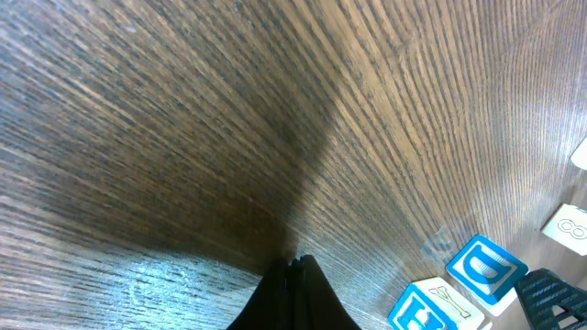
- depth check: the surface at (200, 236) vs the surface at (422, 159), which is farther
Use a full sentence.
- Of the surface at (200, 236) and the surface at (422, 159), the camera is farther from the surface at (422, 159).
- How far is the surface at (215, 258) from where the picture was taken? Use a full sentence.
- The surface at (215, 258) lies at roughly 82 millimeters from the camera.
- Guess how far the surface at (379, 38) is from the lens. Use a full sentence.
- Measured from the camera, the surface at (379, 38) is 73 millimeters away.
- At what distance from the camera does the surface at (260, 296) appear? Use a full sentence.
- The distance from the camera to the surface at (260, 296) comes out to 67 millimeters.
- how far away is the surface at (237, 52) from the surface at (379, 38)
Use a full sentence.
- The real-world distance between the surface at (379, 38) and the surface at (237, 52) is approximately 37 millimeters.
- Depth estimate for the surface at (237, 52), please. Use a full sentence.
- Measured from the camera, the surface at (237, 52) is 58 millimeters away.
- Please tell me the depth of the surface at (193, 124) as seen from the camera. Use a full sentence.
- The camera depth at the surface at (193, 124) is 61 millimeters.
